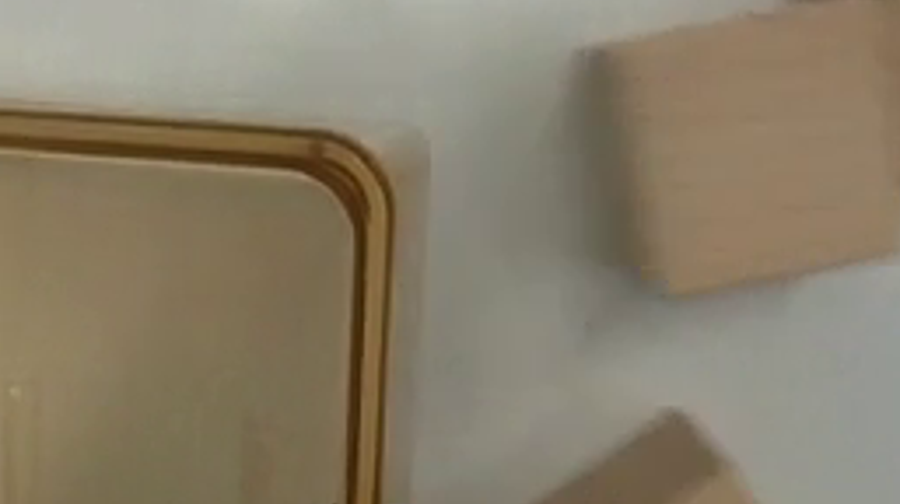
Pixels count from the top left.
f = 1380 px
Before I do anything, I need to know how wide the cube at pixel column 754, row 117 is.
A) 30 millimetres B) 15 millimetres
Answer:
A) 30 millimetres
How much distance separates the camera from the cube at pixel column 754, row 117?
A) 51 millimetres B) 88 millimetres C) 152 millimetres
Answer:
C) 152 millimetres
